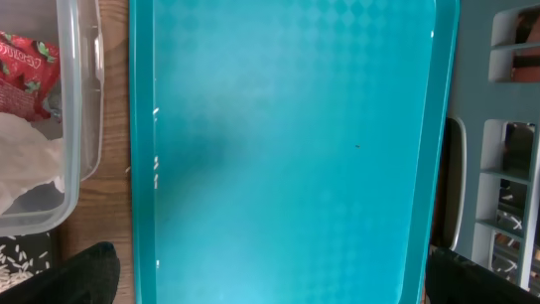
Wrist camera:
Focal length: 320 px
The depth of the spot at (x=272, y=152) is 300 millimeters.
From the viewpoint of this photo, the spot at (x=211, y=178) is 288 millimeters away.
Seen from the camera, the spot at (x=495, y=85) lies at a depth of 290 millimeters.
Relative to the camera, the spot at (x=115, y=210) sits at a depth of 272 millimeters.
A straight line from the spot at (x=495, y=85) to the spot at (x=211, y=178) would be 273 millimeters long.
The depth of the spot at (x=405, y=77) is 326 millimeters.
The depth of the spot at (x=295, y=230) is 322 millimeters.
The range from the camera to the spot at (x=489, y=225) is 313 millimeters.
